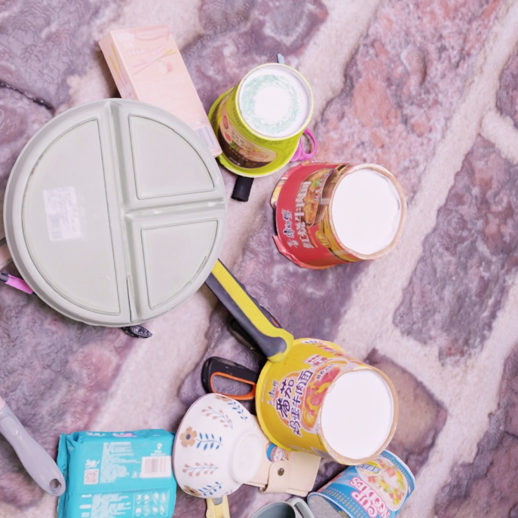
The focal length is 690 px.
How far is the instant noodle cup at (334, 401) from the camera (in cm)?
78.8
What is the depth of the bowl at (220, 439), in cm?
75.7
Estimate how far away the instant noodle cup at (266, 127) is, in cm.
75.0
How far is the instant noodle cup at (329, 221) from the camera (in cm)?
81.9
